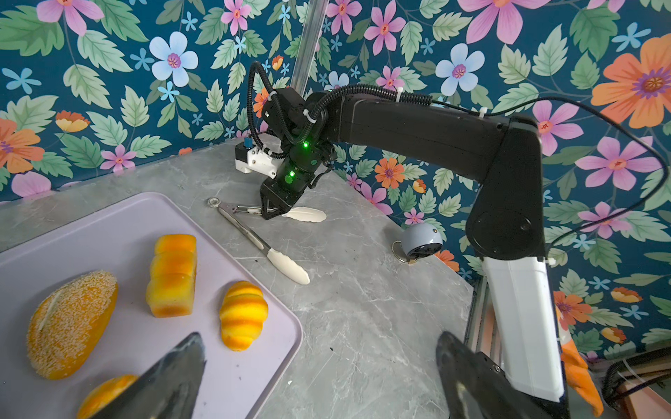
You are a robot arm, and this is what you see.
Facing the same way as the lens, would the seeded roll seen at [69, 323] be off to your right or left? Left
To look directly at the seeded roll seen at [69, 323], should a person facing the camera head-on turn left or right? Right
